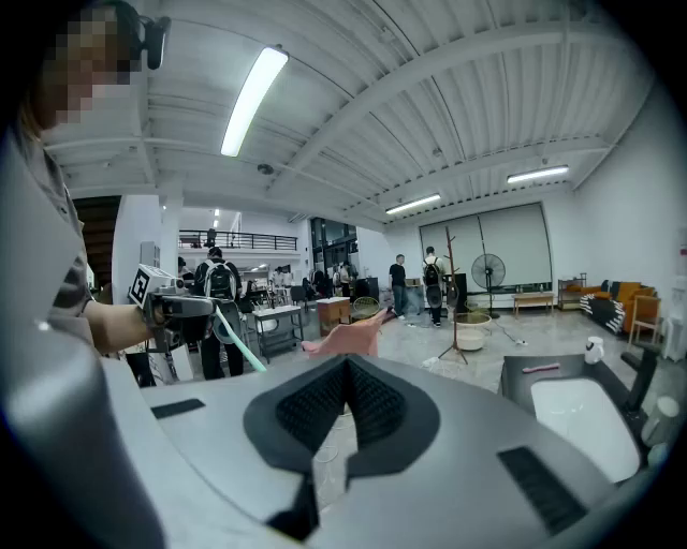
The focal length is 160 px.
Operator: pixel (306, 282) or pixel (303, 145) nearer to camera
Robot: pixel (303, 145)
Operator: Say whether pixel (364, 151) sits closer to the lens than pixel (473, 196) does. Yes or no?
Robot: yes
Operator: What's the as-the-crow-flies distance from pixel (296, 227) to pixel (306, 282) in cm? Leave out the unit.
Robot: 226
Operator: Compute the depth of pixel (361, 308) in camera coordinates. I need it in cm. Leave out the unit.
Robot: 358
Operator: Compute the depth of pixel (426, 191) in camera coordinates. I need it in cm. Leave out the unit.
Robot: 319
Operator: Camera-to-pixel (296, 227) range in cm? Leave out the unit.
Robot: 621
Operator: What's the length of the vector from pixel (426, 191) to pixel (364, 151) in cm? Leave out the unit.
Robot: 200
